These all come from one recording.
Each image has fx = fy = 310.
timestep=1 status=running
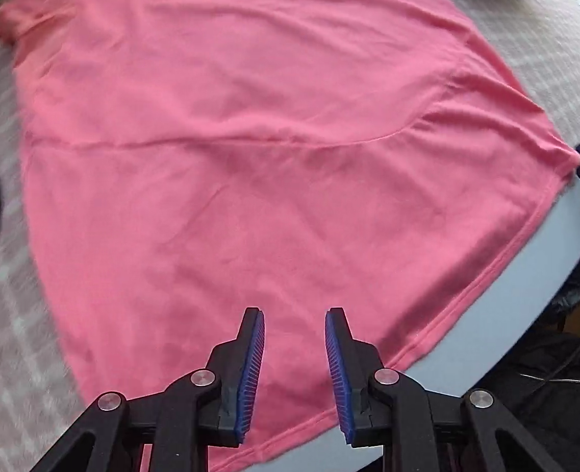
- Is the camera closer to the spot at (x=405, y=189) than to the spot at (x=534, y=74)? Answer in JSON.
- {"estimate": true}
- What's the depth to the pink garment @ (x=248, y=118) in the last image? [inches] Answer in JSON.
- {"estimate_in": 7.8}
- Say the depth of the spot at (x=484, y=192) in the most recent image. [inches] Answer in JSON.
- {"estimate_in": 7.7}
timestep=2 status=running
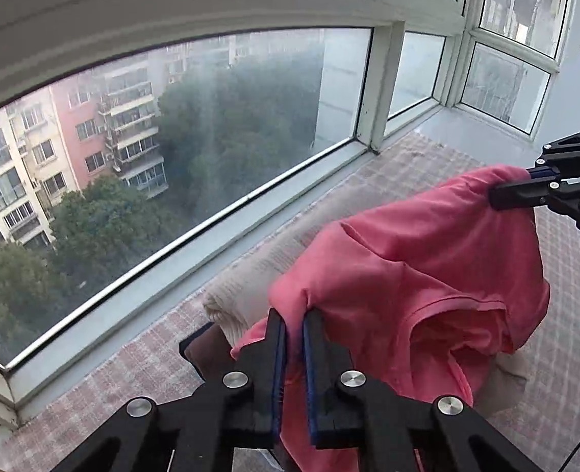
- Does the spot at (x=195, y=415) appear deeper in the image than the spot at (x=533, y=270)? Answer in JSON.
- {"estimate": false}
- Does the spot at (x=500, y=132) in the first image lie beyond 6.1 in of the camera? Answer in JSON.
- {"estimate": true}
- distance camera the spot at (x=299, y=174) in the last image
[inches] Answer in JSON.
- {"estimate_in": 23.6}
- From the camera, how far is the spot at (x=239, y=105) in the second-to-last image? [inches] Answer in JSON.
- {"estimate_in": 8.0}
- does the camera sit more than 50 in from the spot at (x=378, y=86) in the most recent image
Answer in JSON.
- {"estimate": false}
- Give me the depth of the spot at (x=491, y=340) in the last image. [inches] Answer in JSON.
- {"estimate_in": 7.7}
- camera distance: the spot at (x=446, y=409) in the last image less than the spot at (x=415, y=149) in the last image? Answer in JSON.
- {"estimate": true}
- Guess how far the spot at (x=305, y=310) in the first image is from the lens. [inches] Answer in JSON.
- {"estimate_in": 7.2}
